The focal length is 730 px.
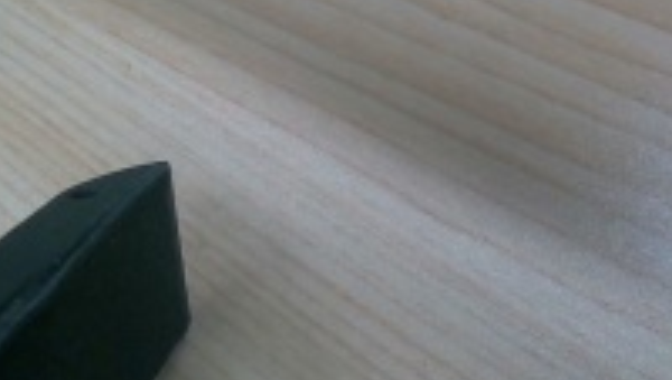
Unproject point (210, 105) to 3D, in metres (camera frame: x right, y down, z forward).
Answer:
(-0.021, -0.015, 0.132)

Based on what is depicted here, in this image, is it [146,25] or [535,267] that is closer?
[535,267]

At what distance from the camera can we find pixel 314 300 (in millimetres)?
114

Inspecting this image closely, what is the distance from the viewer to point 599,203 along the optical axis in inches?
4.34

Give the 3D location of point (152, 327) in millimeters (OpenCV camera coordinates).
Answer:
(-20, 15, 88)

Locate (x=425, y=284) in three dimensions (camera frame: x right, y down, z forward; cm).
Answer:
(1.4, 1.4, 11.1)

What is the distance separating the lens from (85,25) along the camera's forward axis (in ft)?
0.48

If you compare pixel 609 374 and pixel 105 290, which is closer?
pixel 105 290

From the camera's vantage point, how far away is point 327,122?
0.414 feet

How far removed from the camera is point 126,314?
0.270 feet

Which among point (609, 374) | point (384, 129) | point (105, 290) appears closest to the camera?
point (105, 290)

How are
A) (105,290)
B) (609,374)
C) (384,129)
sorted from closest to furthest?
(105,290) < (609,374) < (384,129)

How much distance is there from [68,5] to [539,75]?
0.299ft

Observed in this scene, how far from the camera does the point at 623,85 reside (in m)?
0.12

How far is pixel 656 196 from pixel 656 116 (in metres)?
0.01

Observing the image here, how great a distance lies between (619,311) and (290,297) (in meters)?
0.05

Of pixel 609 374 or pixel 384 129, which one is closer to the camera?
pixel 609 374

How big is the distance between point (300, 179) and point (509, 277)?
0.04 m

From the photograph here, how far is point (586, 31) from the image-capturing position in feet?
0.40

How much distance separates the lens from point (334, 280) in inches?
4.51

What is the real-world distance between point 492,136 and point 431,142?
1.0 centimetres

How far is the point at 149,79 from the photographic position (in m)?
0.14

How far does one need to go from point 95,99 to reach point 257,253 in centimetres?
4.4
